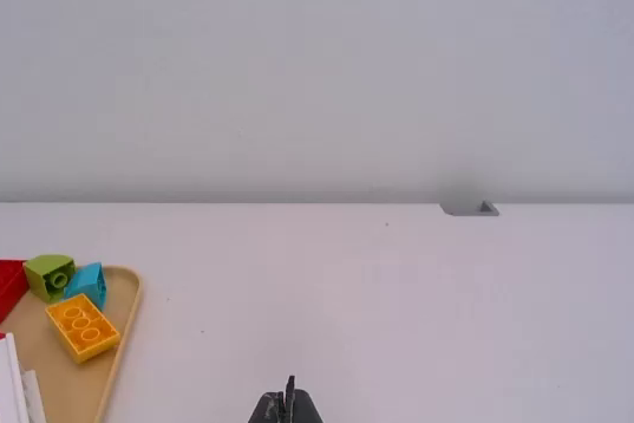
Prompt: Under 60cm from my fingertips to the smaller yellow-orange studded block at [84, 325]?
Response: yep

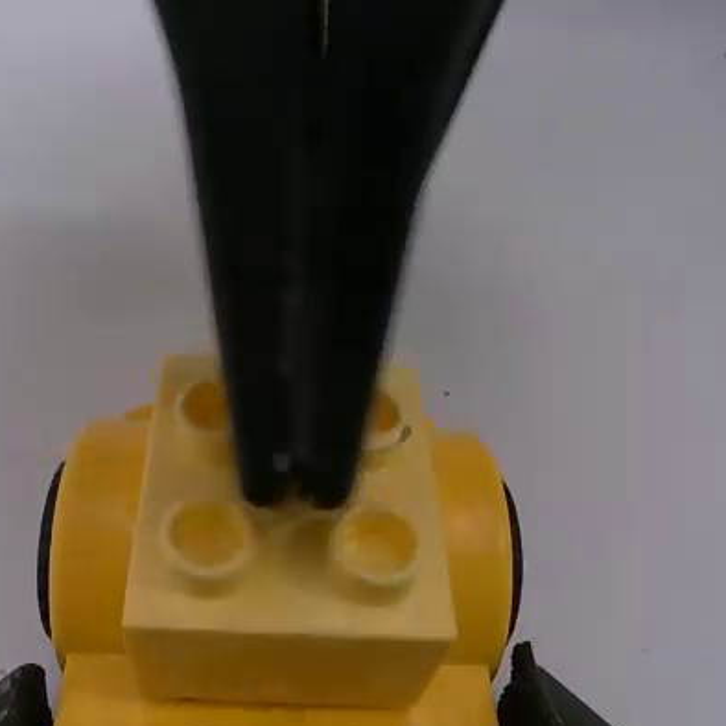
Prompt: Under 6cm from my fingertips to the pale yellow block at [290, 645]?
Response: yep

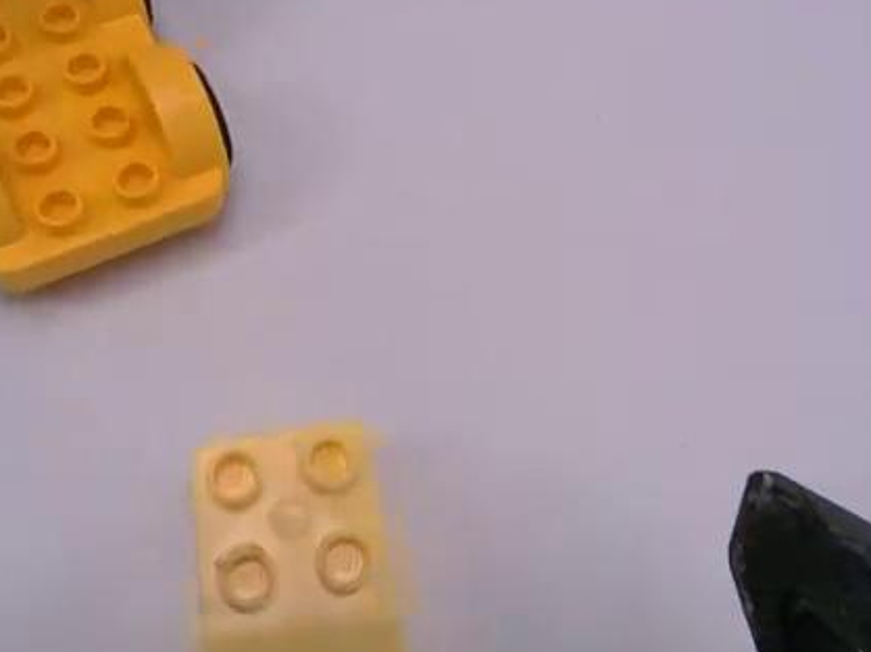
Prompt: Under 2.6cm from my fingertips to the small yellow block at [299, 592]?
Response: nope

